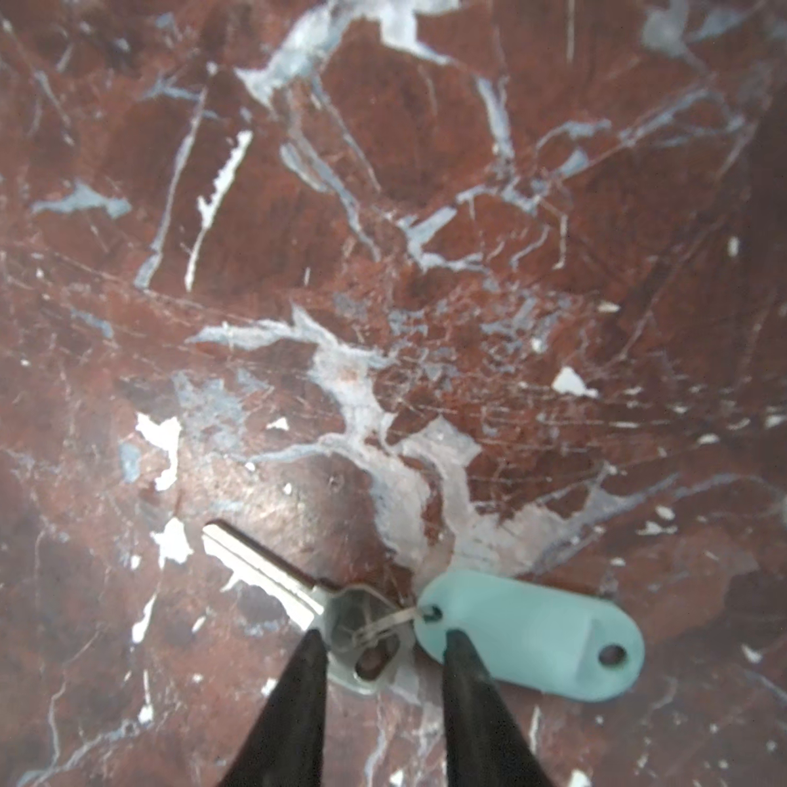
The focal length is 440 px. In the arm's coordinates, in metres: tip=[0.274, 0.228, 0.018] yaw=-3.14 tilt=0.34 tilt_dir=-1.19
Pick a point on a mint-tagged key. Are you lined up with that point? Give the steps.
Mint-tagged key: at (269, 572)
Where the gripper would land: (377, 633)
Gap right in the picture ≈ -0.025 m
Gap up in the picture ≈ 0.011 m
Picture right, in the arm's axes = (cos(yaw), sin(yaw)) = (cos(-3.14), sin(-3.14)) = (-1.000, -0.002)
Picture up, in the arm's axes = (-sin(yaw), cos(yaw)) = (0.002, -1.000)
Move = gap right × picture right + gap up × picture up = -0.025 × (-1.000, -0.002) + 0.011 × (0.002, -1.000) = (0.025, -0.011) m
Goal = tip + move = (0.274, 0.228) + (0.025, -0.011) = (0.299, 0.217) m
Distance to move = √(0.025² + (-0.011)²) = 0.027 m
Lined up (within 0.02 m)? 0.027 ≥ 0.02, so no
